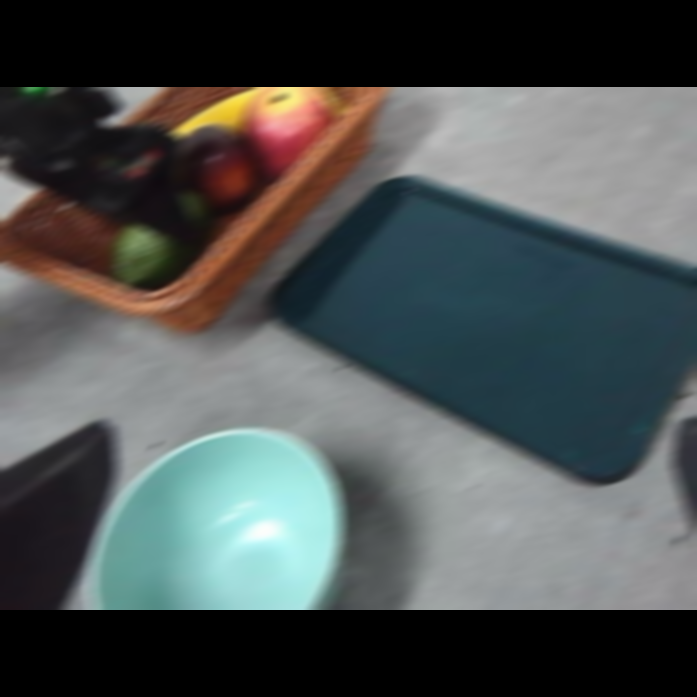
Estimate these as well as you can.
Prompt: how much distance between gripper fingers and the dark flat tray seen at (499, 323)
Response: 36.6 cm.

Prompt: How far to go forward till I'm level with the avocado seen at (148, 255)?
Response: 39.1 cm.

